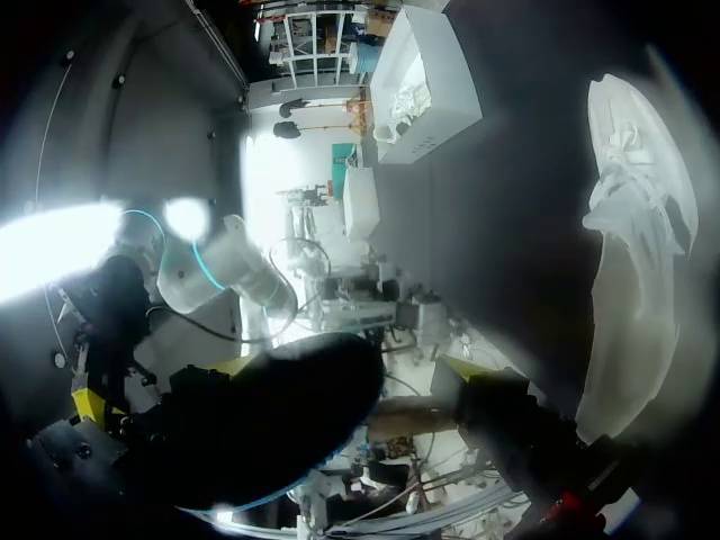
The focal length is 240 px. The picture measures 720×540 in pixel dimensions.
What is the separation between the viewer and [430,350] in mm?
2507

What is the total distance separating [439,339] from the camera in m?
1.99

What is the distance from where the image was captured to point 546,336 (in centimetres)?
23.1

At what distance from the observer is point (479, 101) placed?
0.28 meters

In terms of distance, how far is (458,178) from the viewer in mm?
418

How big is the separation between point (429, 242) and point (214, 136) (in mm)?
4626

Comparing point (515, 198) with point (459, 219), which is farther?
point (459, 219)

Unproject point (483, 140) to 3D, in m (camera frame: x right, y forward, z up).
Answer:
(0.221, 0.310, 0.224)

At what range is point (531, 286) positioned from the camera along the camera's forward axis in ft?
0.86

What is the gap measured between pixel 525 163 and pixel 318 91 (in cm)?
524.9

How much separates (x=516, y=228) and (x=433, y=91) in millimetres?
246

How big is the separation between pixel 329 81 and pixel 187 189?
3525 millimetres

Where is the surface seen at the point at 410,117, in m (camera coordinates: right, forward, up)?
(0.126, 0.426, 0.338)

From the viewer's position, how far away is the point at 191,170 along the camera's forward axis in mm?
2910

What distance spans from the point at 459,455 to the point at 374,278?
257.0 cm

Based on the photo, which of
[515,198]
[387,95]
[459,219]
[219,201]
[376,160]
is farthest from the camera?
[219,201]

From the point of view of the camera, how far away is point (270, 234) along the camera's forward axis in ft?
14.06

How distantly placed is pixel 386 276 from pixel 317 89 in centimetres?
412.1

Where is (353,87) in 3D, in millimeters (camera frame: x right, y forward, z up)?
(42, 3959, 3986)

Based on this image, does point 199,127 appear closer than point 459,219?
No

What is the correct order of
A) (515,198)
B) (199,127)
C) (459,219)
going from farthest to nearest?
1. (199,127)
2. (459,219)
3. (515,198)

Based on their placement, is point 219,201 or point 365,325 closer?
point 365,325

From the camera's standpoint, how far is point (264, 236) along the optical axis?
4273 mm
